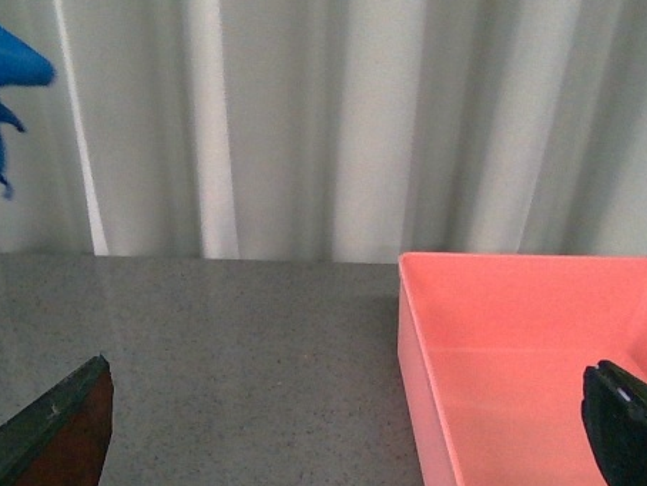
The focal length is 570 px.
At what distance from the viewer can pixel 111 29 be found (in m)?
0.578

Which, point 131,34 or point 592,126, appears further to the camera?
point 592,126

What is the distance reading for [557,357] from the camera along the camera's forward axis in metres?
0.561

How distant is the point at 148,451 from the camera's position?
441 mm

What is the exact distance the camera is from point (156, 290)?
2.117ft

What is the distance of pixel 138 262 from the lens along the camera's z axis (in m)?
0.697

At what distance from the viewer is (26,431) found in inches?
3.00

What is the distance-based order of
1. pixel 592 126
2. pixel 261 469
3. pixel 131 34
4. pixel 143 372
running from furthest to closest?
pixel 592 126 > pixel 131 34 > pixel 143 372 > pixel 261 469

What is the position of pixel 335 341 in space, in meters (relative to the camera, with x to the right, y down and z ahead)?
(0.011, 0.099, 0.572)

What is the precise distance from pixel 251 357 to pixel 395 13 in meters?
0.365

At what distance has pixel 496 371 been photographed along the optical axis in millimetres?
540

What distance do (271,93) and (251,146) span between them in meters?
0.062

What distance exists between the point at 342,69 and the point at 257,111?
0.102m

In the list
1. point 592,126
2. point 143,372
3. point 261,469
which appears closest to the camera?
point 261,469

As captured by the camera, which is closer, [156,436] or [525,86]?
[156,436]

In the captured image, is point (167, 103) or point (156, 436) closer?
point (156, 436)

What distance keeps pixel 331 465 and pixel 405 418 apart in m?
0.081

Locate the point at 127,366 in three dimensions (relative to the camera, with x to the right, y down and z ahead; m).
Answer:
(-0.186, 0.118, 0.527)

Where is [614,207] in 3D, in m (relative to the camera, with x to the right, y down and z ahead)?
(0.343, -0.042, 0.686)

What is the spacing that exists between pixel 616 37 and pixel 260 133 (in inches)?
15.27

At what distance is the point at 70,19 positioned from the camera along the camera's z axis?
554 mm

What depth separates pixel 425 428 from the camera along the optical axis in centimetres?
40.2

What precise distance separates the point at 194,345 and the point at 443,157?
1.165 feet
